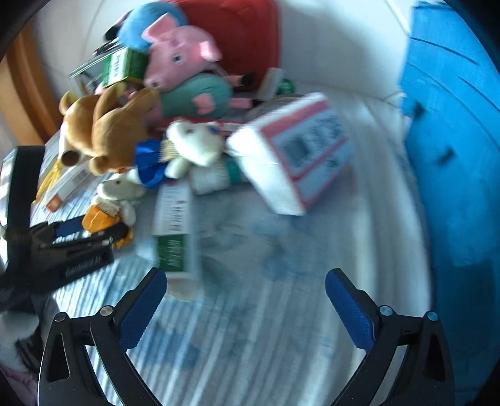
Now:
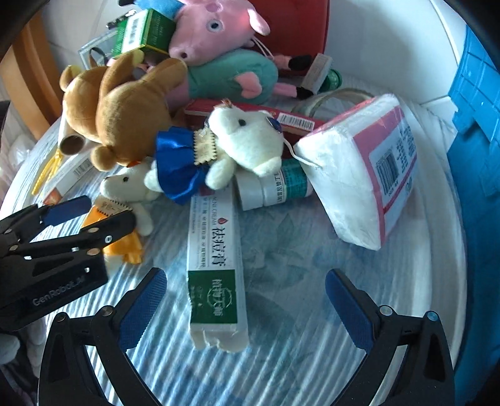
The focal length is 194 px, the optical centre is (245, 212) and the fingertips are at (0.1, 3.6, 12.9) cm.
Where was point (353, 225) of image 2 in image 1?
[276, 196]
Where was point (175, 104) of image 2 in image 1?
[151, 123]
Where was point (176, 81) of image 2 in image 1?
[150, 106]
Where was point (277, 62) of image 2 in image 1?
[232, 81]
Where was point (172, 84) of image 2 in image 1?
[147, 108]
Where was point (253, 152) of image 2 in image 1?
[197, 150]
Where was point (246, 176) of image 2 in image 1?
[198, 169]
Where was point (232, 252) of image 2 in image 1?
[186, 222]
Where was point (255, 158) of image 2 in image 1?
[198, 154]
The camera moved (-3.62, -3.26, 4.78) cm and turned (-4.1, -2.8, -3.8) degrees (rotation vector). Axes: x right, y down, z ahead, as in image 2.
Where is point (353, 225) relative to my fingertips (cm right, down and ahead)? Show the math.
In image 1: (276, 196)
Lens distortion: too large to triangulate
Depth ≈ 11.8 cm
Right of the camera ≈ 7.4 cm
Down from the camera ≈ 0.8 cm
Offset = (right, down, depth) - fingertips = (7.4, 0.8, 11.8) - (0.1, 3.6, 12.9) = (7.3, -2.8, -1.1) cm
If I closed now, would that point be between the fingertips? no
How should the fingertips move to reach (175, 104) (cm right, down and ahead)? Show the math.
In image 1: (151, 123)
Lens distortion: too large to triangulate
Depth ≈ 17.9 cm
Right of the camera ≈ -7.8 cm
Down from the camera ≈ -12.0 cm
Offset = (right, down, depth) - fingertips = (-7.8, -12.0, 17.9) - (0.1, 3.6, 12.9) = (-7.9, -15.6, 5.0) cm
If I closed now, would that point be between the fingertips? no
